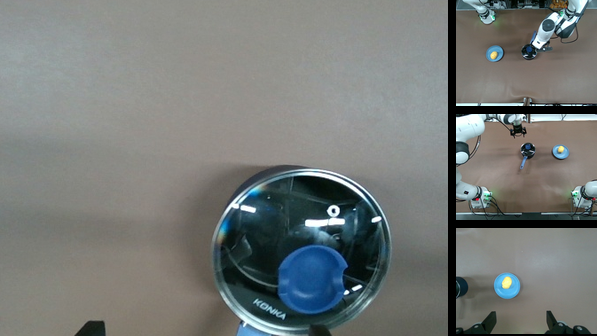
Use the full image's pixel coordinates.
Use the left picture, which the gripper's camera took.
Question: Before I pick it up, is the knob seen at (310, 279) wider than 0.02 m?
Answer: yep

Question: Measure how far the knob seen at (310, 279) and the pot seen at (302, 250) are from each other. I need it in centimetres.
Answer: The vector from the knob seen at (310, 279) to the pot seen at (302, 250) has a length of 2.8 cm.

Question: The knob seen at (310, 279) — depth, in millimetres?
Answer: The range from the camera to the knob seen at (310, 279) is 286 mm.

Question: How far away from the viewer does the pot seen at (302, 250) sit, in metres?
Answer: The pot seen at (302, 250) lies at roughly 0.278 m from the camera.

